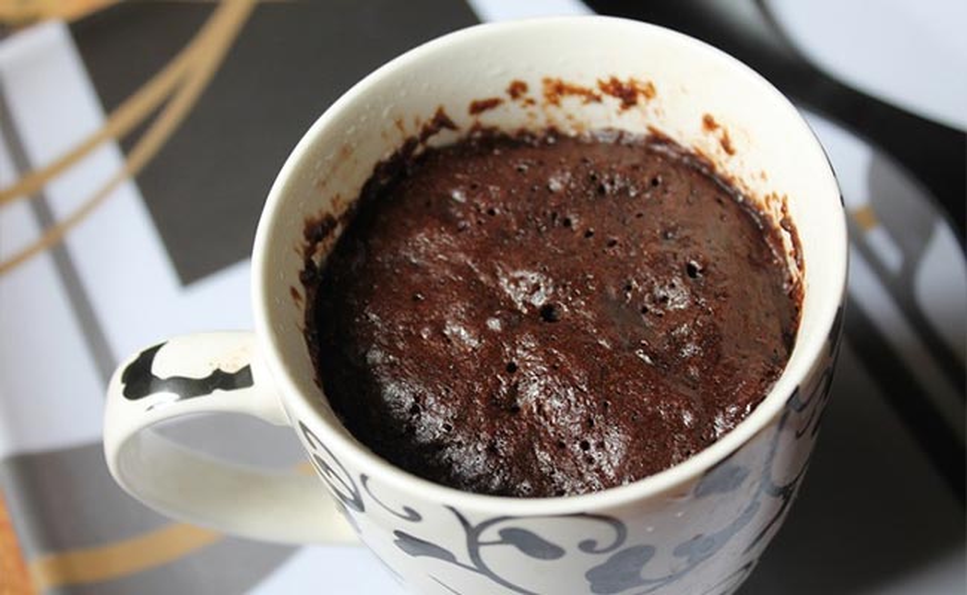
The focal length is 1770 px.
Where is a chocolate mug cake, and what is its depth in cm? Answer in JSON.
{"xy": [549, 310], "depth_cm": 28.0}
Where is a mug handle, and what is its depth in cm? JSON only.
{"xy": [200, 472], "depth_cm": 29.4}
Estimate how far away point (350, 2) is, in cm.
39.5
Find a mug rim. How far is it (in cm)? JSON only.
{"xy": [537, 503], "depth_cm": 24.0}
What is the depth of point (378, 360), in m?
0.28
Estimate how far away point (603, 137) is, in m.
0.31
